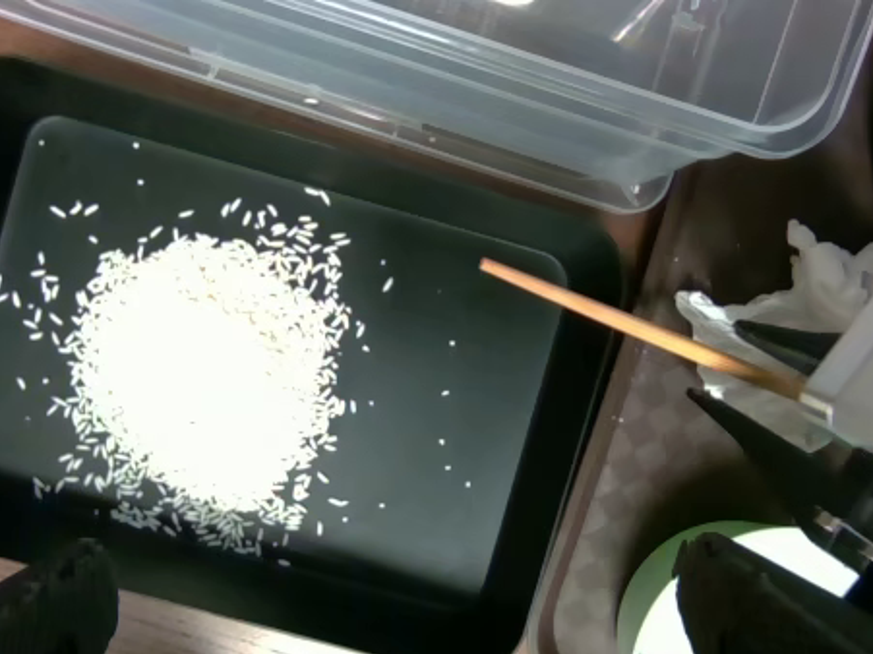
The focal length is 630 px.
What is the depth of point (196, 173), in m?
0.272
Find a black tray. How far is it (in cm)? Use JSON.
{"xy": [407, 587], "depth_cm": 28.1}
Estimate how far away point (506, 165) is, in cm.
27.3
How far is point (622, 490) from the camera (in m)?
0.281
